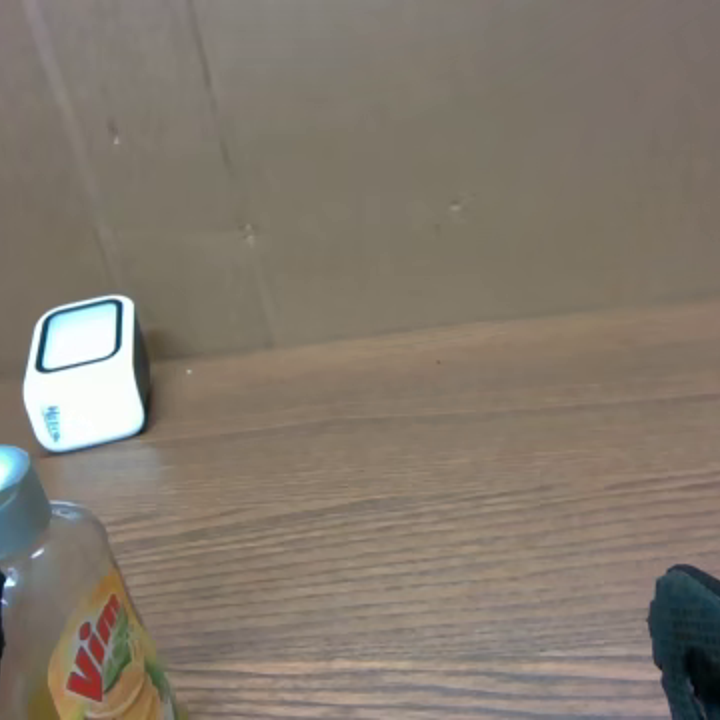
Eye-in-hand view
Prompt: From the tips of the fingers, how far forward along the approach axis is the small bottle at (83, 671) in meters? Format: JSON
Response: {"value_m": 0.077}

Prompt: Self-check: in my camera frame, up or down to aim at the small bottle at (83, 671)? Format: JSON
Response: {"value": "down"}

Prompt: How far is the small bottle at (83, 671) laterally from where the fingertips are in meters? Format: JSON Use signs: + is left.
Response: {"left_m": 0.085}

